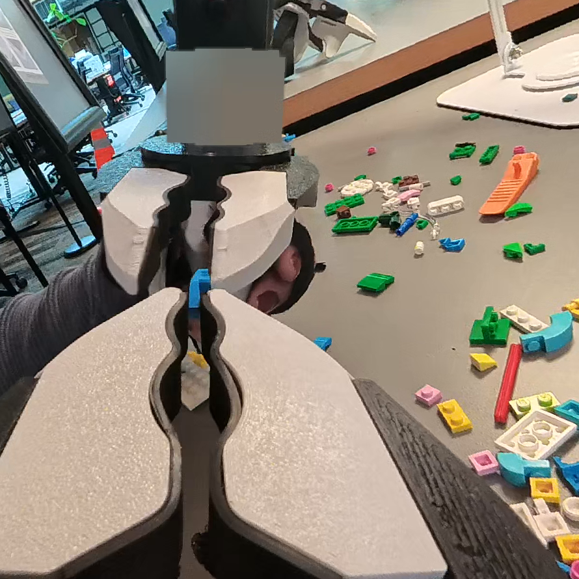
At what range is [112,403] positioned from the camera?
0.08 m

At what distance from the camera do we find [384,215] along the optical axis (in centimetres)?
43.5

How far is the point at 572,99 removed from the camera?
0.49 meters

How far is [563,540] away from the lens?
0.18 metres

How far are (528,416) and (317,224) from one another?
0.27 metres

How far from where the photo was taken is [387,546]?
0.07 metres

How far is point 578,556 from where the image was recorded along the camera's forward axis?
173 millimetres

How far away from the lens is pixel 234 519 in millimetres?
67

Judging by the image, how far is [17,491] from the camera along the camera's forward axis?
6.5cm

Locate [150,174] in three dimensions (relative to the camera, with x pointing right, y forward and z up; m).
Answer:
(-0.060, 0.219, 0.048)

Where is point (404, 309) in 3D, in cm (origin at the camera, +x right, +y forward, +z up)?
(6.2, 31.8, -1.3)

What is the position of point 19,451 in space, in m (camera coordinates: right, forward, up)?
(-0.040, 0.071, -0.024)

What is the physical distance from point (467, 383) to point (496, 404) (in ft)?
0.06

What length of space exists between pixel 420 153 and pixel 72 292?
34.6cm

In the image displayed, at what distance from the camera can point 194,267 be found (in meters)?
0.23
